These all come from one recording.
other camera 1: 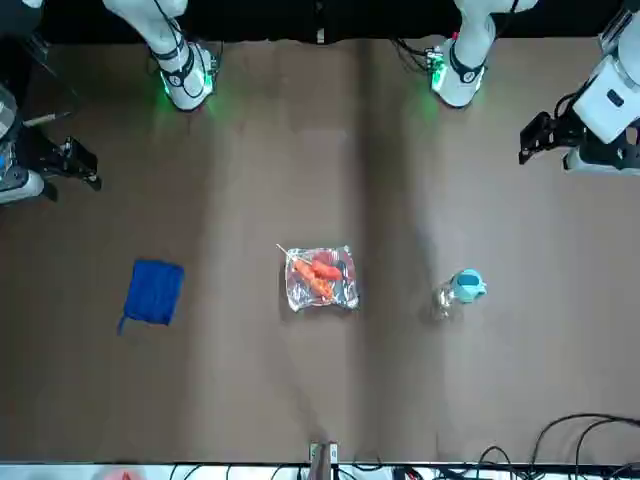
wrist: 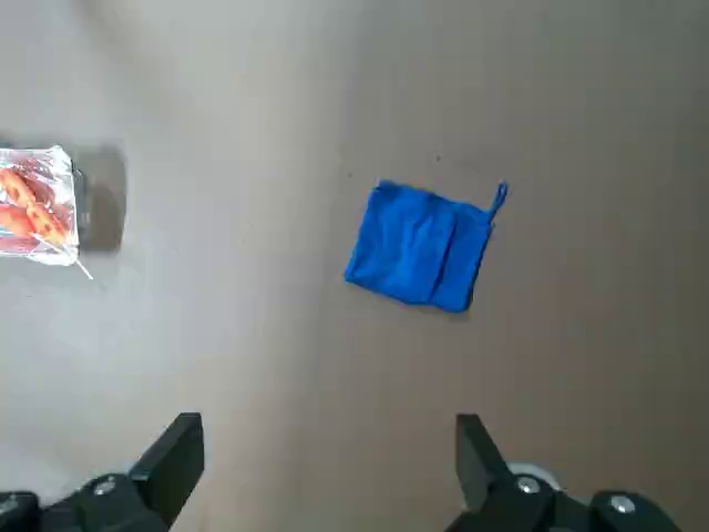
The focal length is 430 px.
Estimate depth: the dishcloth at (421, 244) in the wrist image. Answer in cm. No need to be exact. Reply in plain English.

58 cm from the camera.

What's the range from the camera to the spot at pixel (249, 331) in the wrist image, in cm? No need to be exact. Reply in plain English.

I'd estimate 62 cm.

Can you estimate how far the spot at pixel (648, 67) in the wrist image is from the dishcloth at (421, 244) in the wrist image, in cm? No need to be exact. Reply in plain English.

38 cm

